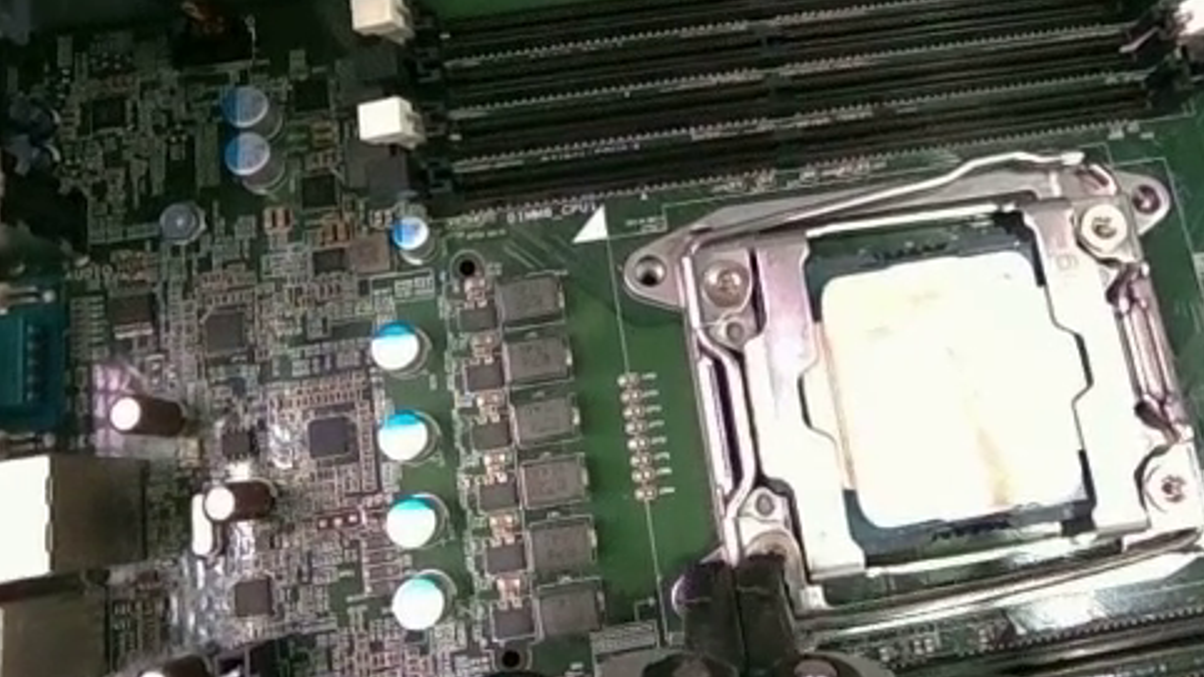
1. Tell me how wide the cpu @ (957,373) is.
4.4 cm
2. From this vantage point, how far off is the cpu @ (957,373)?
16.8 cm
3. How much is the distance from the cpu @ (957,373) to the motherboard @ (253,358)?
12.1 cm
